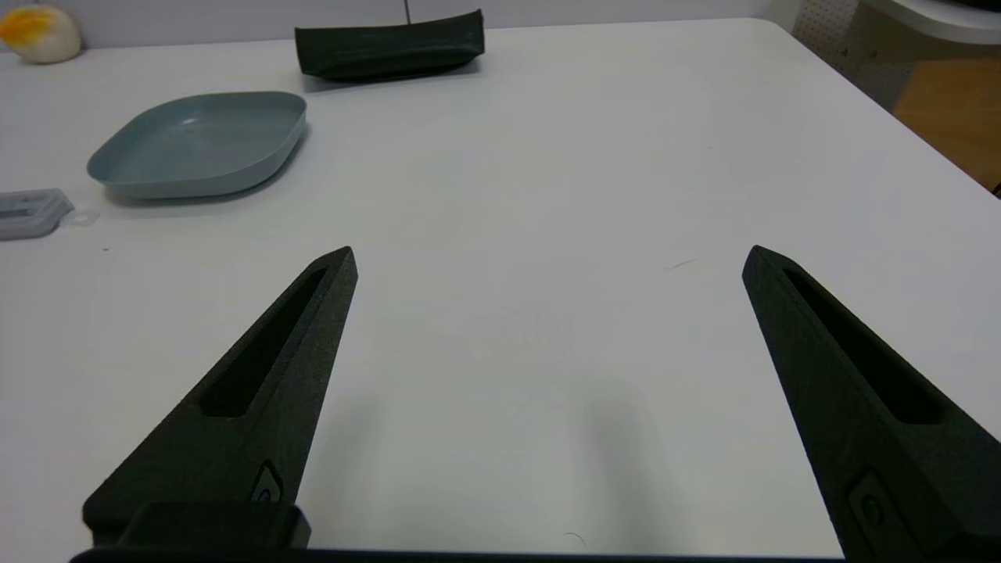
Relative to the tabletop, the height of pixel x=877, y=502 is 110mm.
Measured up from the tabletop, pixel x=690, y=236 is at 0mm.
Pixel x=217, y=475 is 124mm above the tabletop.
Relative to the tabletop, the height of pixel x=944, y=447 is 119mm.
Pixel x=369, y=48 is 28mm above the tabletop.
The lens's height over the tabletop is 183mm.
